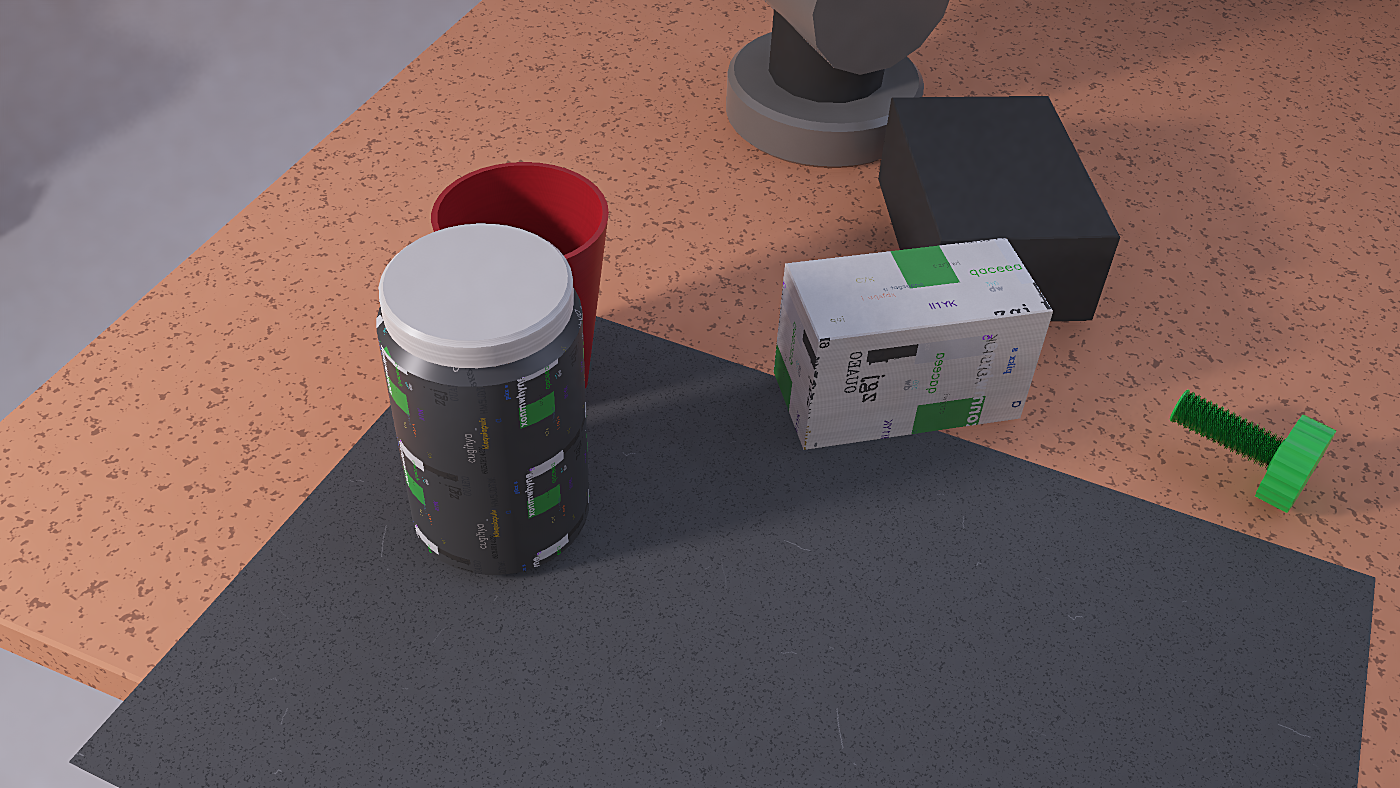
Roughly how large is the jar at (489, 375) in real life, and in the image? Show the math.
Physical size ≈ 16.4 cm
Edges: (461, 225), (526, 569)
Size in the image = √((526 − 461)² + (569 − 225)²) = 350 px
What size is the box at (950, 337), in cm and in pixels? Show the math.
Physical size ≈ 14.2 cm
Edges: (775, 358), (1047, 326)
Size in the image = √((1047 − 775)² + (358 − 326)²) = 274 px
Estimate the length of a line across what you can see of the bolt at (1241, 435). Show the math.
Physical size ≈ 7.3 cm
Edges: (1178, 402), (1312, 472)
Size in the image = √((1312 − 1178)² + (472 − 402)²) = 151 px
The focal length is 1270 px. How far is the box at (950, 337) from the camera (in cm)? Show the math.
Distance from the camera = focal length × physical size ÷ size in the image = 1270 × 14.2 ÷ 274 = 65.8 cm
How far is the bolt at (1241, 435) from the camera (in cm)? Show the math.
Distance from the camera = focal length × physical size ÷ size in the image = 1270 × 7.3 ÷ 151 = 61.4 cm
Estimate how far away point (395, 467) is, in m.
0.651
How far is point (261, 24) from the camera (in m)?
2.394
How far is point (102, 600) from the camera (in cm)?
58.7
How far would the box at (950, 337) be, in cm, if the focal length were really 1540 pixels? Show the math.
Distance from the camera = focal length × physical size ÷ size in the image = 1540 × 14.2 ÷ 274 = 79.8 cm
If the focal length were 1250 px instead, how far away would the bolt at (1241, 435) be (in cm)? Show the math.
Distance from the camera = focal length × physical size ÷ size in the image = 1250 × 7.3 ÷ 151 = 60.4 cm
